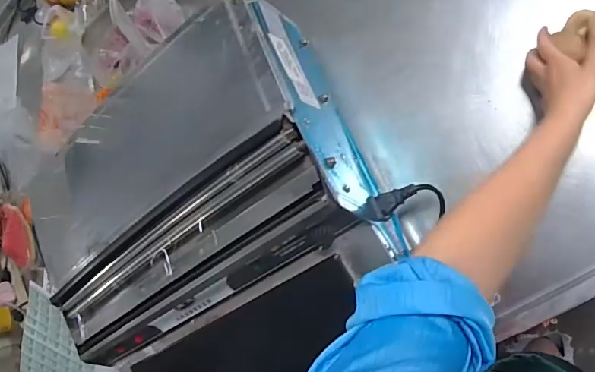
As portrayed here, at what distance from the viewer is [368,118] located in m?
0.624

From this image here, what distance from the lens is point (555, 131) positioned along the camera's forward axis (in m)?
0.369

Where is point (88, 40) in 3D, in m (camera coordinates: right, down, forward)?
(-0.463, -0.276, 0.881)

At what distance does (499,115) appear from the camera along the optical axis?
51.6 centimetres

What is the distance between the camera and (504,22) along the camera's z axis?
51.7 cm

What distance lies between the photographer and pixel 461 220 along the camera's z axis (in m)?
0.355

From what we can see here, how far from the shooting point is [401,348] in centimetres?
28.2

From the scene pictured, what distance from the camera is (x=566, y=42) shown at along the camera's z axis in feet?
1.348

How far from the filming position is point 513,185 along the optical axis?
1.132 feet

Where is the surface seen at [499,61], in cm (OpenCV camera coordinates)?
(24.0, -15.3, 51.5)

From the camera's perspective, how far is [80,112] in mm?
780
